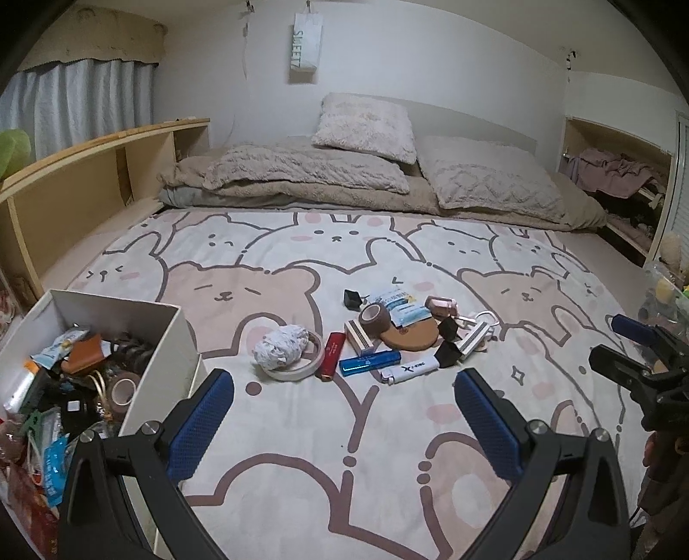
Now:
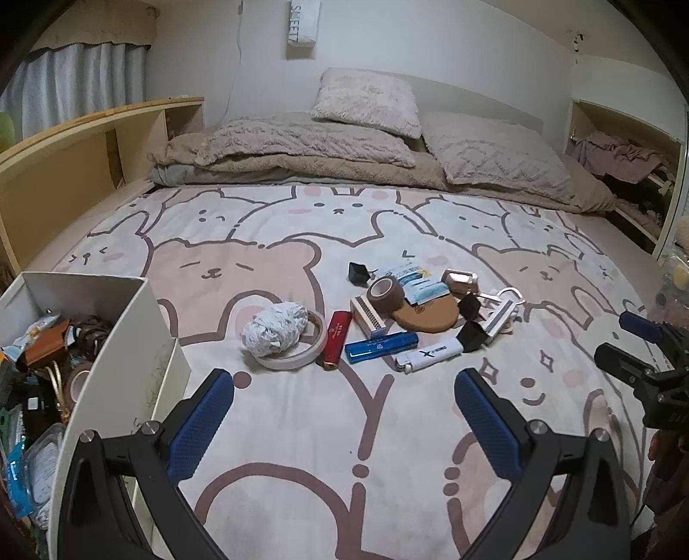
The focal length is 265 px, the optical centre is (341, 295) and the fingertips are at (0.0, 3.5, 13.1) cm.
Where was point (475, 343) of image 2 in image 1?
[450, 360]
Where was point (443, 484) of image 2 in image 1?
[417, 474]
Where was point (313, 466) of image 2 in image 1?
[312, 457]
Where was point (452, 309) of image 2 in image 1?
[432, 331]
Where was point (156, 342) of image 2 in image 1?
[186, 357]
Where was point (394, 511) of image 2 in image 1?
[376, 494]
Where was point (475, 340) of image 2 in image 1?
[450, 358]
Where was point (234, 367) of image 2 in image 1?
[246, 378]
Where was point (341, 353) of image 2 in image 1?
[335, 368]
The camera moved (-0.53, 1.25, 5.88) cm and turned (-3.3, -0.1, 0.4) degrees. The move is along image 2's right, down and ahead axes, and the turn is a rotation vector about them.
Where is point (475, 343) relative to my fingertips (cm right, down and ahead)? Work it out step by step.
In image 1: (450, 360)
Lens distortion: too large to triangulate
Depth ≈ 26.8 cm
Right of the camera ≈ 15.1 cm
Down from the camera ≈ 5.4 cm
Offset = (right, down, depth) - fingertips = (15.1, 5.4, 26.8) - (0.0, 3.5, 13.1) = (15.1, 1.9, 13.7) cm
If I closed now, would that point be between the fingertips? no
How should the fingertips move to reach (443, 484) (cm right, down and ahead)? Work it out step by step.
In image 1: (417, 474)
Lens distortion: too large to triangulate
Depth ≈ 16.2 cm
Right of the camera ≈ 8.2 cm
Down from the camera ≈ 15.3 cm
Offset = (right, down, depth) - fingertips = (8.2, 15.3, 16.2) - (0.0, 3.5, 13.1) = (8.2, 11.8, 3.1) cm
If I closed now, would that point be between the fingertips? no
